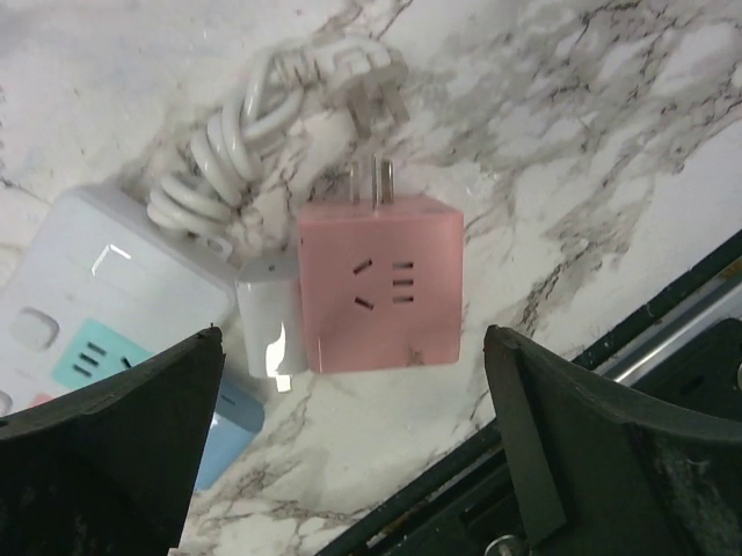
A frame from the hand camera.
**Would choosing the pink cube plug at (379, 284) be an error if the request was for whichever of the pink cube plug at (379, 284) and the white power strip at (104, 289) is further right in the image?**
no

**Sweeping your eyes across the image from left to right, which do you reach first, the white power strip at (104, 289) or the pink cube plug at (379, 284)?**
the white power strip

